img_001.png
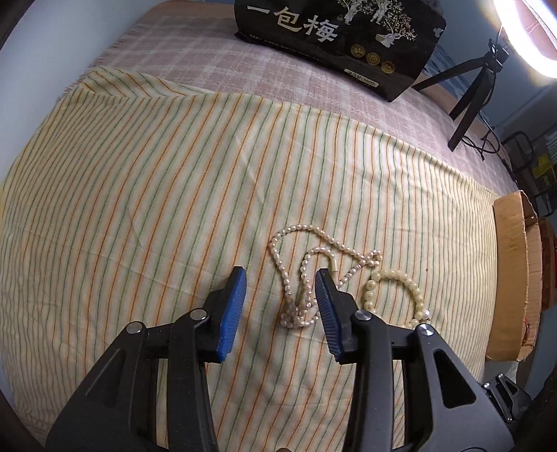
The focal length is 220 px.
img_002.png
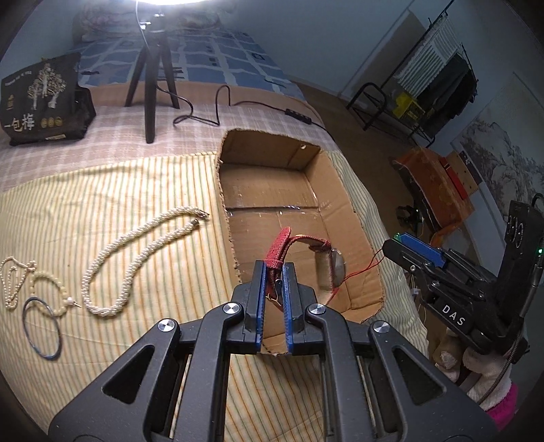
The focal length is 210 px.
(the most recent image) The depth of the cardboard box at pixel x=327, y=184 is 0.314 metres.
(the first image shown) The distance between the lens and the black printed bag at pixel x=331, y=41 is 0.174 metres.
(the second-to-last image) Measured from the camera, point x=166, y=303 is 0.116 metres away.
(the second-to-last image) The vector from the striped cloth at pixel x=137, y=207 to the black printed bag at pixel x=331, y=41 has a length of 0.255 metres.
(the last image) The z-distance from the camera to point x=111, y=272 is 0.166 metres.
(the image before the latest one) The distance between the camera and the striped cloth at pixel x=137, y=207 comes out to 0.125 metres.
